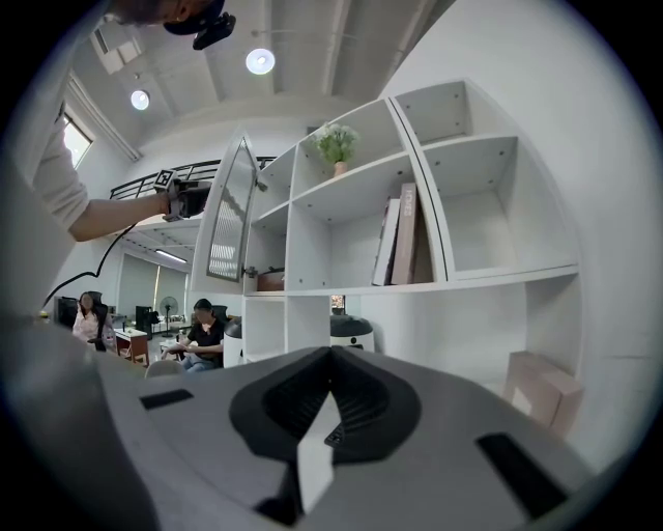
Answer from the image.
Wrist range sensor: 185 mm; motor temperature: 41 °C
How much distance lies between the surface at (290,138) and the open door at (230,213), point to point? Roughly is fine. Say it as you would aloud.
Three hundred forty-five centimetres.
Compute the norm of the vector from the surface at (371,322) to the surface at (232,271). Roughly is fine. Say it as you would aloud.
One hundred forty-six centimetres.
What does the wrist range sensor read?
The wrist range sensor reads 185 mm.
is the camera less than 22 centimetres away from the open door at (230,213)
Nope.
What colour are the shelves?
The shelves are white.
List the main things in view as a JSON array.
["shelves", "cabinet door", "potted plant", "books", "box", "people", "ceiling lights", "fan", "gripper"]
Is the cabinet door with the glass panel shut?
No, the cabinet door is standing open.
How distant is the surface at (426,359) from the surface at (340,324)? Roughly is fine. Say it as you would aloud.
Seventy centimetres.
